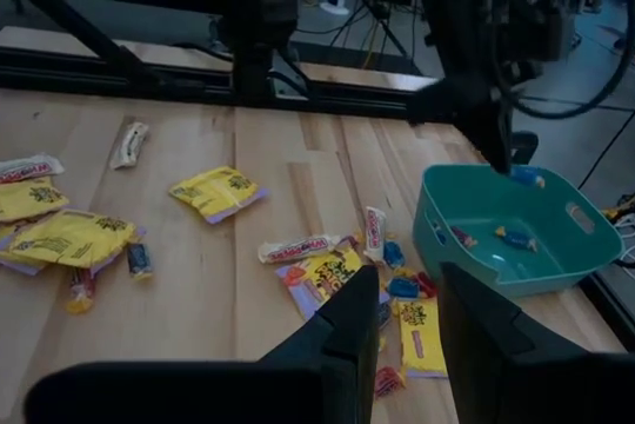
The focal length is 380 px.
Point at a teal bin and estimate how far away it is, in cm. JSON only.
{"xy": [472, 199], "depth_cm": 47.3}
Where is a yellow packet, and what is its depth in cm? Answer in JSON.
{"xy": [219, 192], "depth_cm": 40.9}
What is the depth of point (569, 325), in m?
0.403
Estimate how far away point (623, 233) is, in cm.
196.7
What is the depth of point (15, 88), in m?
0.477
